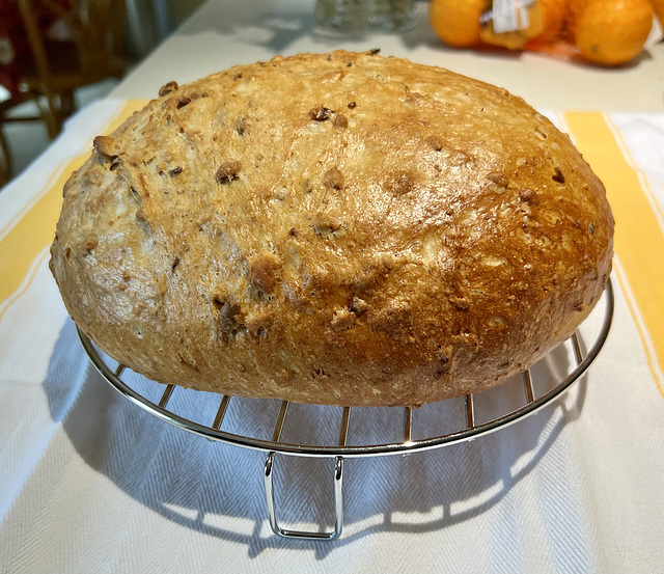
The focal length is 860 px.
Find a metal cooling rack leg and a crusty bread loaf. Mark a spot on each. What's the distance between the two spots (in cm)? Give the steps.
Metal cooling rack leg: at (303, 533), depth ~ 37.1 cm
Crusty bread loaf: at (333, 234), depth ~ 35.2 cm
Offset in the image plane ~ 12.9 cm
Depth offset = 37.1 - 35.2 = 1.9 cm
Total distance = sqrt(offset in the image plane**2 + depth offset**2) = sqrt(12.9**2 + 1.9**2) = 13.0 cm
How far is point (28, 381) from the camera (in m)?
0.43
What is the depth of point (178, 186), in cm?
37.3
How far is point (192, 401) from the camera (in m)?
0.42
